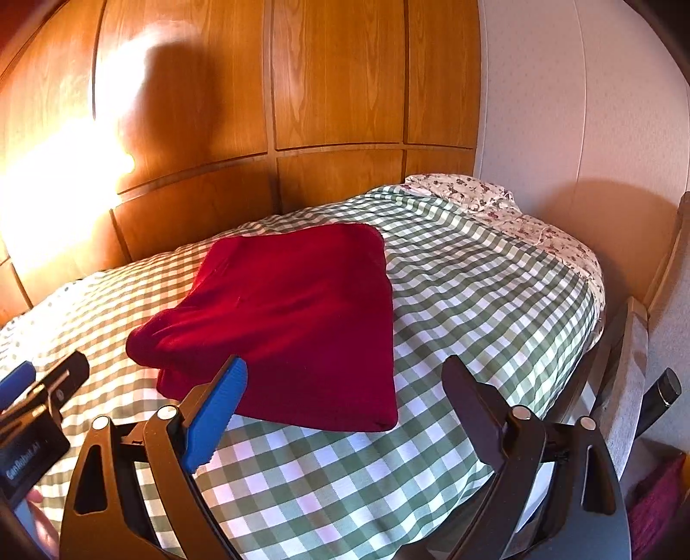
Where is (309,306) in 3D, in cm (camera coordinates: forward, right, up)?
(22.3, -3.1, -1.4)

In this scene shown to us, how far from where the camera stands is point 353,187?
2.250 ft

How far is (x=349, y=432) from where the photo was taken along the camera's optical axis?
188 mm

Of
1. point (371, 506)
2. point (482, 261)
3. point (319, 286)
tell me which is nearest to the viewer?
point (371, 506)

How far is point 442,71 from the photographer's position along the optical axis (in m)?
0.587

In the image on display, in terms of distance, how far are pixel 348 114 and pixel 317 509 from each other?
727 millimetres

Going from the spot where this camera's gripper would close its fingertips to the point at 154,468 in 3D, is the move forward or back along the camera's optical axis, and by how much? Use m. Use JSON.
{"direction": "back", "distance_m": 0.086}

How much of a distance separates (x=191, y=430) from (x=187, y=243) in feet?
1.930

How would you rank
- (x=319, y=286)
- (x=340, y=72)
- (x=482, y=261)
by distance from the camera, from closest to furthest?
(x=319, y=286), (x=482, y=261), (x=340, y=72)

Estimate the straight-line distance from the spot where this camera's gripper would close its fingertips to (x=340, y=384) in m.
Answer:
0.055

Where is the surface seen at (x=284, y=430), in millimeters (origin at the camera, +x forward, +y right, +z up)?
(186, -49, -112)

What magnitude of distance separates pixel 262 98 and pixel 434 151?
1.816 ft

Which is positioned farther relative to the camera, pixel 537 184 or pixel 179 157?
pixel 537 184

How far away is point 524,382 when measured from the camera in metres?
0.225

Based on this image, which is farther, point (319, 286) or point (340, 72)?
point (340, 72)

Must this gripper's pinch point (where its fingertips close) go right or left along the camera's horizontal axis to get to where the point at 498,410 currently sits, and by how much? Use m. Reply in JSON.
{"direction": "right", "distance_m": 0.048}

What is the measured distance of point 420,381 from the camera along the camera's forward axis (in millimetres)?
224

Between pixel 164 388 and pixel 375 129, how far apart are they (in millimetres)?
714

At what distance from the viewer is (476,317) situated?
0.975 feet

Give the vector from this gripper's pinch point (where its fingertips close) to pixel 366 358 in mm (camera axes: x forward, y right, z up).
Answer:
(67, 14, -15)

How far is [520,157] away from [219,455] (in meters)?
1.060

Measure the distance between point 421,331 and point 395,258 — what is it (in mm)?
161

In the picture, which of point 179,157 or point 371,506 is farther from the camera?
point 179,157

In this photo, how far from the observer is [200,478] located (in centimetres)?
14.5

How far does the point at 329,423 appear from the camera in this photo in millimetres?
175

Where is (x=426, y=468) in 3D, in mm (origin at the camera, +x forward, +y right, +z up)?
(167, 62, -139)

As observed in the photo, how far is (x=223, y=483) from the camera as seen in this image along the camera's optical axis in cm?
14.5
